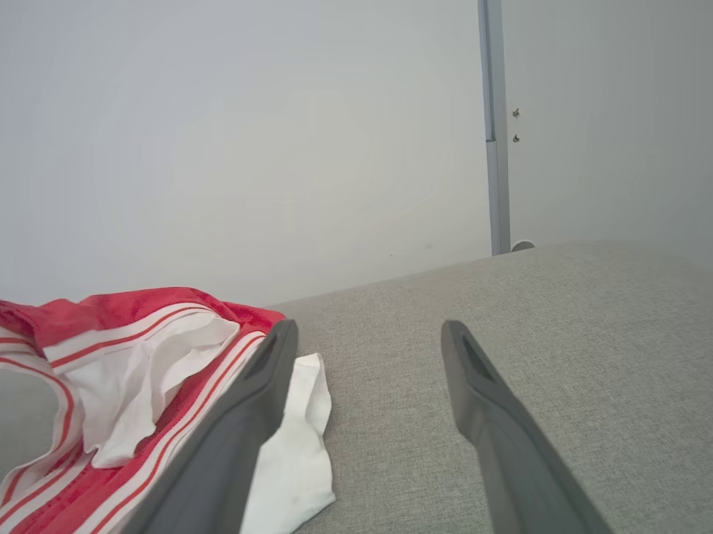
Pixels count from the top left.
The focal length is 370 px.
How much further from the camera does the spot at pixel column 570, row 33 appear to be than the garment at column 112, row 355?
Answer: 282 mm
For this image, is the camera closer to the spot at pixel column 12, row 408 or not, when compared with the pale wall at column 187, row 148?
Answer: yes
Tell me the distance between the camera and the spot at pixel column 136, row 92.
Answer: 470 mm
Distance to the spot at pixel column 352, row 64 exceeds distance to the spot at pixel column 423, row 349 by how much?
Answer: 190 mm
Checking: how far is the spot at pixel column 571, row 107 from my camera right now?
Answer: 562 mm
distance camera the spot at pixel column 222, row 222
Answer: 545 mm
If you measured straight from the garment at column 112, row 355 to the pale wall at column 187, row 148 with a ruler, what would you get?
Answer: 350 mm
